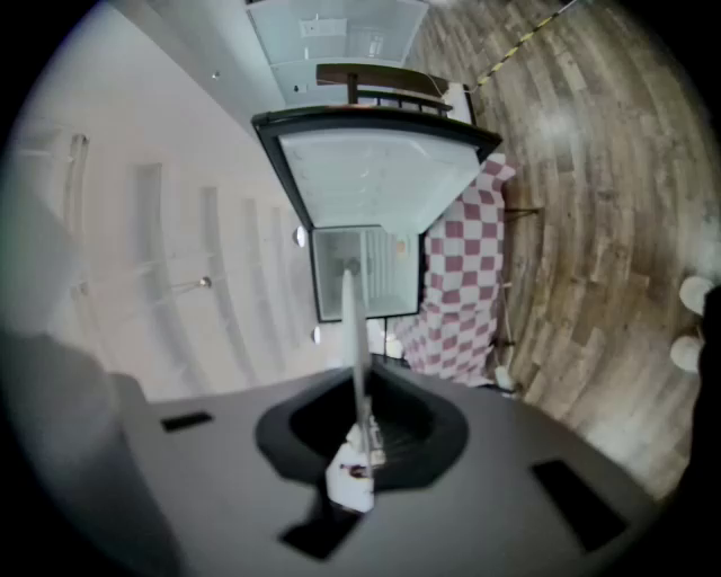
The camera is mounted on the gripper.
Looking through the camera, the spot at (347, 222) is about 53.4 centimeters away.
The distance from the camera to the spot at (227, 321) is 296.1 centimeters.
The camera is separated from the spot at (450, 144) by 24.0 centimeters.
The spot at (412, 360) appears at a camera distance of 90.0 centimeters.
